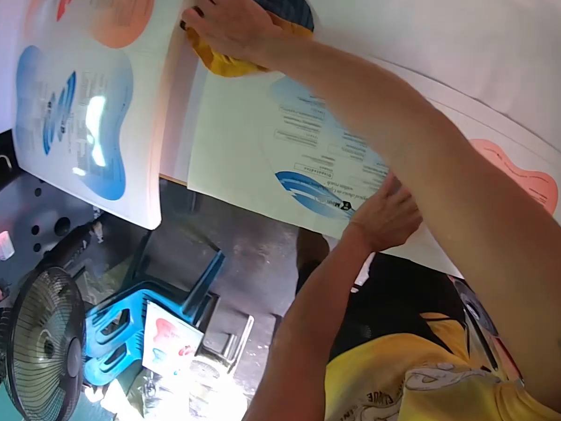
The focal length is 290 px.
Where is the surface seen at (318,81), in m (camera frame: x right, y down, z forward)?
(0.038, -0.136, 0.278)

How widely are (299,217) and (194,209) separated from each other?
1063 mm

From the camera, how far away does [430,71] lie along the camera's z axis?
0.356 meters

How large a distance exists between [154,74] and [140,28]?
9.0cm

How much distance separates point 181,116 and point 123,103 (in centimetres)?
11.3

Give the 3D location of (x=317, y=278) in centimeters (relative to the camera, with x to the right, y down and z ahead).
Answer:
(4.7, 8.7, 35.7)

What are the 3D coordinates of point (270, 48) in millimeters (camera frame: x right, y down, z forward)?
(-15, -197, 312)

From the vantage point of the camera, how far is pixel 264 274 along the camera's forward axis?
61.88 inches

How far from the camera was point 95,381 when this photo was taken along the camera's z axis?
1.234 m

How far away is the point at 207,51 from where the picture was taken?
1.307ft

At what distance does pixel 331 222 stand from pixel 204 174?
0.241m

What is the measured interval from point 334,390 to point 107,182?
555mm

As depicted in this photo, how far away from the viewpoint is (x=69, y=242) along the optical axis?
0.762m

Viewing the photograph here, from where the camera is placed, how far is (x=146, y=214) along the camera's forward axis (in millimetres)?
533

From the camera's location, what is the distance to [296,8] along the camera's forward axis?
0.343 m

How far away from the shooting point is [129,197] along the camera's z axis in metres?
0.514

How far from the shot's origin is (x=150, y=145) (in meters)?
0.453

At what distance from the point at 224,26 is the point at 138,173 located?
30.0cm
